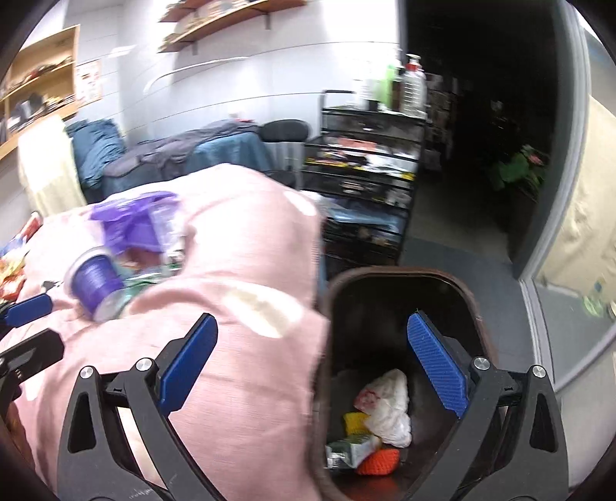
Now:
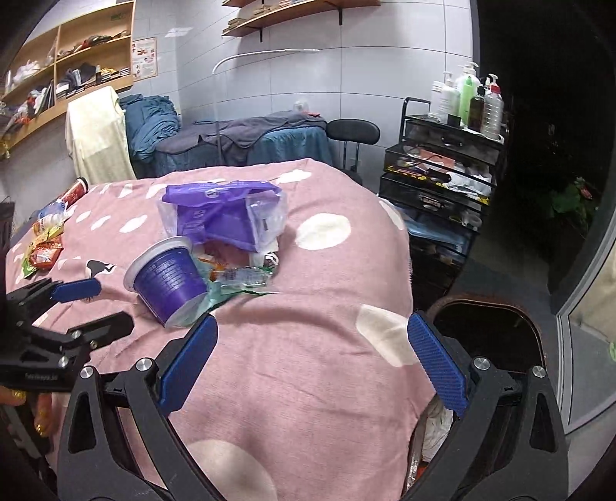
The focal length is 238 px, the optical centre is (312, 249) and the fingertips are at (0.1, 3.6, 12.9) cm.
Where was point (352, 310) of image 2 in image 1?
[218, 286]
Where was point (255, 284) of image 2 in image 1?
[153, 276]
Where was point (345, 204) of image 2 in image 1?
[242, 199]
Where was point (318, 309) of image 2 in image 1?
[192, 288]
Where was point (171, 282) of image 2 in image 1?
[93, 283]
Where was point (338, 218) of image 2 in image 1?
[232, 212]
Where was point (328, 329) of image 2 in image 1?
[201, 304]
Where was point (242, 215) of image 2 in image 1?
[150, 221]
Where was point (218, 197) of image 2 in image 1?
[129, 209]
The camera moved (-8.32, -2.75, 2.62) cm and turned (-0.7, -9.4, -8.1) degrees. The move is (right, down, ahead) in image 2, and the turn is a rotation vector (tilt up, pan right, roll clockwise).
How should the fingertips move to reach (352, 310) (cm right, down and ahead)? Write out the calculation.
In image 1: (218, 286)
Lens distortion: too large to triangulate
Estimated depth: about 18.1 cm
Right of the camera: about 3.2 cm
Down from the camera: about 4.8 cm
Offset = (right, down, depth) - fingertips = (3.2, 4.8, 18.1) - (0.1, 3.6, 12.9) = (3.1, 1.2, 5.2) cm
Between the fingers? no
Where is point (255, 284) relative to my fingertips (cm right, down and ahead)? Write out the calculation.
In image 1: (153, 276)
Lens distortion: too large to triangulate
Estimated depth: about 20.5 cm
Right of the camera: about -5.1 cm
Down from the camera: about 3.1 cm
Offset = (right, down, depth) - fingertips = (-5.1, 3.1, 20.5) - (0.1, 3.6, 12.9) = (-5.2, -0.5, 7.6) cm
Between the fingers? no
